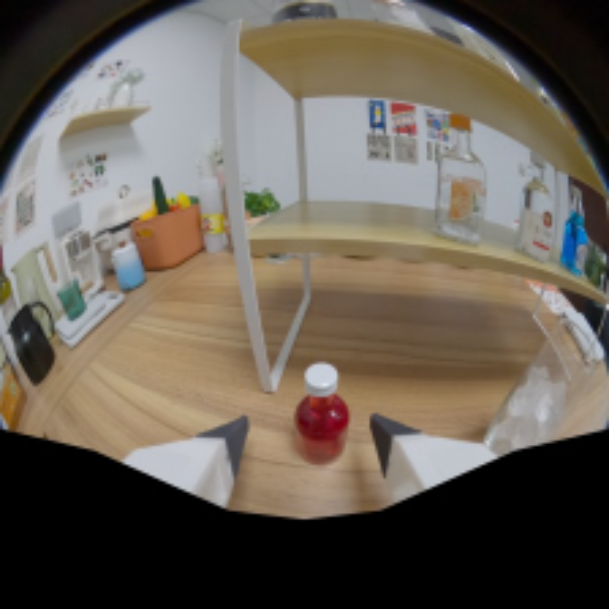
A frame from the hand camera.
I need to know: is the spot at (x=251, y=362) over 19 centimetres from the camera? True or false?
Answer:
true
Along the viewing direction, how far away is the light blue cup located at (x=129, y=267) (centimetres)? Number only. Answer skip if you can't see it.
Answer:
44.5
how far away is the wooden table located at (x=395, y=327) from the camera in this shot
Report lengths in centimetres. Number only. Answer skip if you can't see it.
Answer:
31.5
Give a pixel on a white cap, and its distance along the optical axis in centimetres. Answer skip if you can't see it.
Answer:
(x=322, y=379), 12.3 centimetres
